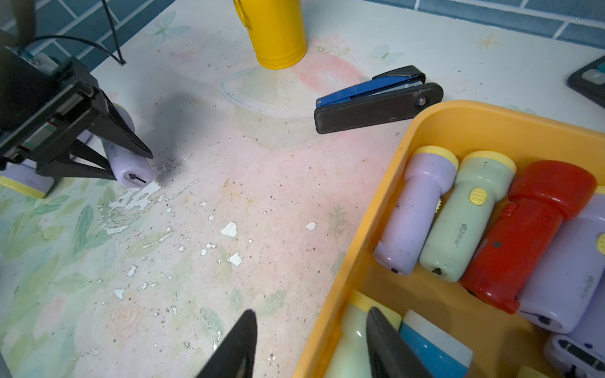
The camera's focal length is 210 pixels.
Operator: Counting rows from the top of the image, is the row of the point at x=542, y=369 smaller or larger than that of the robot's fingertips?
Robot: The row number is larger for the point at x=542, y=369.
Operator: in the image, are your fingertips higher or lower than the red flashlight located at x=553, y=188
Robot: In the image, the fingertips appear lower than the red flashlight located at x=553, y=188.
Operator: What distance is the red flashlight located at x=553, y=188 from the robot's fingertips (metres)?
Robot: I estimate 0.225 m.
